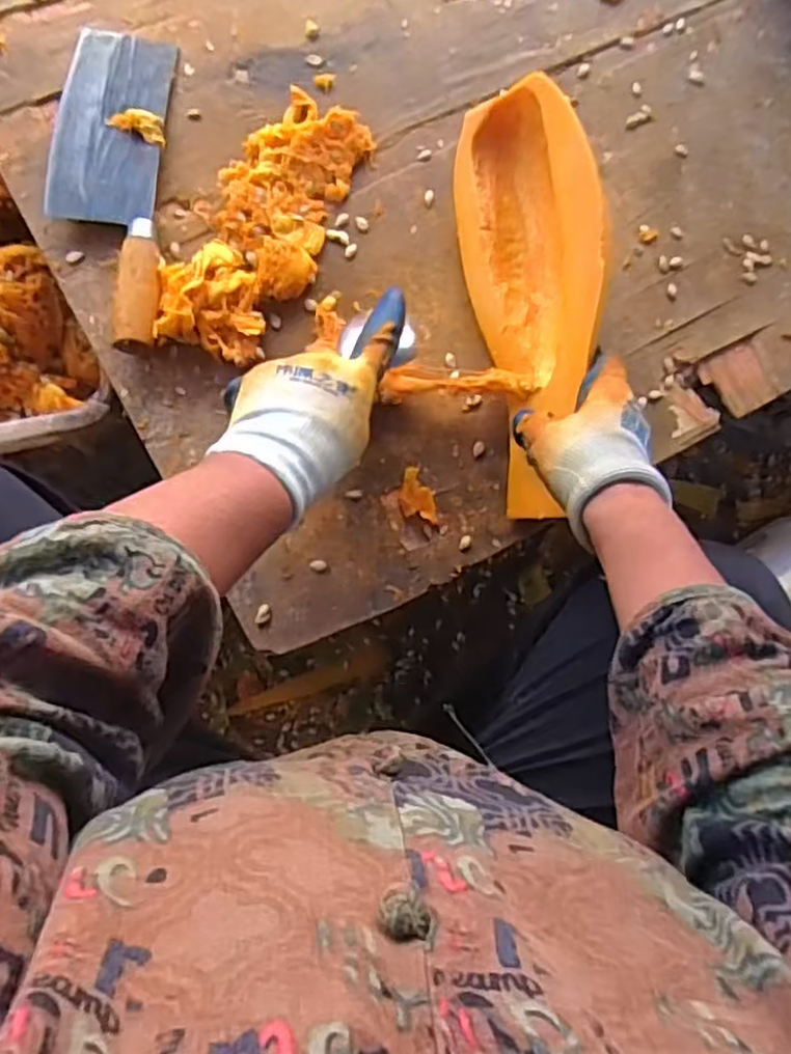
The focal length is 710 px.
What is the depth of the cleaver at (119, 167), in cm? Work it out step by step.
Edges: (136, 35), (113, 340)
Actual size: about 23.4 cm
Size in pixels = sqrt((136 - 113)^2 + (340 - 35)^2) = 306 px
Distance = focal length * actual size / size in pixels = 710 * 23.4 / 306 = 54.3 cm
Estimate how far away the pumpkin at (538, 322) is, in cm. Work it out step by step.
Edges: (491, 97), (558, 513)
Actual size: about 31.1 cm
Size in pixels = sqrt((558 - 491)^2 + (513 - 97)^2) = 421 px
Distance = focal length * actual size / size in pixels = 710 * 31.1 / 421 = 52.4 cm
